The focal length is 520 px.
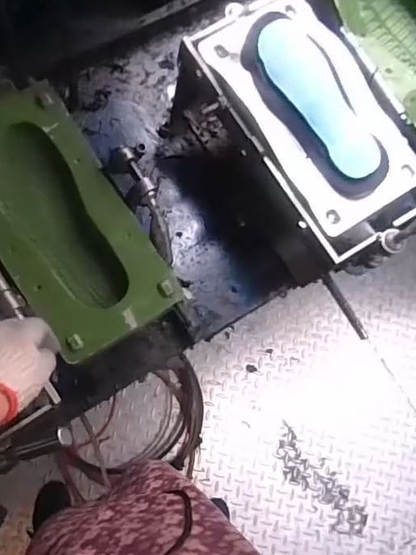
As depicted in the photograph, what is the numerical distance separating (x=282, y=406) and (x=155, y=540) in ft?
3.680

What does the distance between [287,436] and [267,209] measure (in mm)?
834

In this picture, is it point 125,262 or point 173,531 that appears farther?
point 125,262

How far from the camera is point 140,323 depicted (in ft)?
2.062

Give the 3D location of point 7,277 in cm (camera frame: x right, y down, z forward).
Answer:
(-24.0, 0.2, 60.8)

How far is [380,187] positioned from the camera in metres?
0.766

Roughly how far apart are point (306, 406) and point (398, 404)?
0.949 ft

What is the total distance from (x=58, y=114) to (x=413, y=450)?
1402 millimetres

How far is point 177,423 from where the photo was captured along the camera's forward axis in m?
1.415

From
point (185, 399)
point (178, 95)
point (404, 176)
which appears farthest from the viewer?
point (185, 399)

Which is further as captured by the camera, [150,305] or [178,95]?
[178,95]

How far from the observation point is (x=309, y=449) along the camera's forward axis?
1.510 metres

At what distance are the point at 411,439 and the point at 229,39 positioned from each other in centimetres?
127.6

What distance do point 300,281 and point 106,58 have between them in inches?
19.49

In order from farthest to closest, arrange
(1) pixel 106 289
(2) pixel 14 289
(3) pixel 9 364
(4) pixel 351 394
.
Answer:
(4) pixel 351 394 → (1) pixel 106 289 → (2) pixel 14 289 → (3) pixel 9 364

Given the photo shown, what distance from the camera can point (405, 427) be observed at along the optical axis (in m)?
1.592

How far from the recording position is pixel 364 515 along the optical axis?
1.478 m

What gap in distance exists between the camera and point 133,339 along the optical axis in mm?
760

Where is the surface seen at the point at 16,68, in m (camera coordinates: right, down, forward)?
(-0.276, -0.293, 0.768)

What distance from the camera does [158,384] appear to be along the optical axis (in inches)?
57.26

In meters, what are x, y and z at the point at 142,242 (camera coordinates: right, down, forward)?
(-0.083, -0.040, 0.654)

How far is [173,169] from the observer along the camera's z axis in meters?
0.952

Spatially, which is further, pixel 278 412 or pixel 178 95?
pixel 278 412
